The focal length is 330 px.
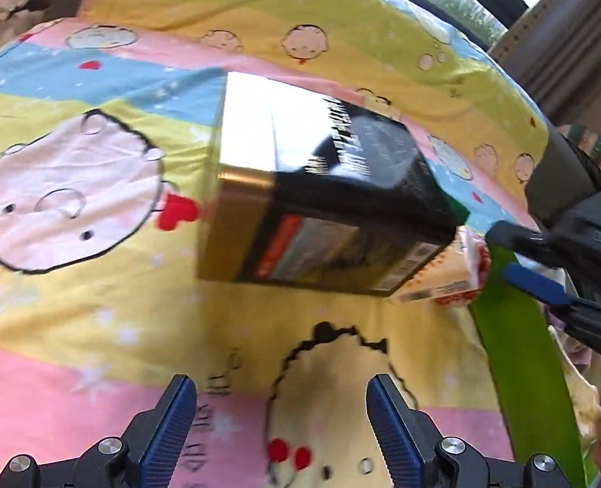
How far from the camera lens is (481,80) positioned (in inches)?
21.50

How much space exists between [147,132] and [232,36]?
0.31 meters

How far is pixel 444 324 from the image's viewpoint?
27.8 centimetres

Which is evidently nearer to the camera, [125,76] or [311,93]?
[311,93]

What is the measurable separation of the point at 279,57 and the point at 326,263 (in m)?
0.43

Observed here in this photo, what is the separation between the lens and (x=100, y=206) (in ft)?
0.67

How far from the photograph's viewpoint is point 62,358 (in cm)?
13.7

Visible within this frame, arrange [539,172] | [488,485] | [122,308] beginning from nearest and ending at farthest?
[488,485] < [122,308] < [539,172]

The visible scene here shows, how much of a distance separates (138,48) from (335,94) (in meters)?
0.27

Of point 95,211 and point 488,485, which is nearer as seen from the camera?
point 488,485

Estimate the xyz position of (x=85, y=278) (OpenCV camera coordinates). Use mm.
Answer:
(-128, 17, 170)

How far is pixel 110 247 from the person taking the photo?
7.48 inches

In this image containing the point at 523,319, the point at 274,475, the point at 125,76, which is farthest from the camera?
the point at 125,76

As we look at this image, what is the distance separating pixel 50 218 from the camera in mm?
179

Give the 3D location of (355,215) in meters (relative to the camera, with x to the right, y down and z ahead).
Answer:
(0.028, -0.015, 0.171)

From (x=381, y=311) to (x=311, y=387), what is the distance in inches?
3.59

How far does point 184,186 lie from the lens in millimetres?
246

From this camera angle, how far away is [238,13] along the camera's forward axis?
1.428 feet

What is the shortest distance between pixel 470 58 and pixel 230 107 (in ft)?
2.05

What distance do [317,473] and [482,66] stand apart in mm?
733

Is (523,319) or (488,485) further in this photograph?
(523,319)

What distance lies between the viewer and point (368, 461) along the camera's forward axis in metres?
0.17

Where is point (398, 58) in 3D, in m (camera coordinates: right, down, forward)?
(0.175, -0.336, 0.516)
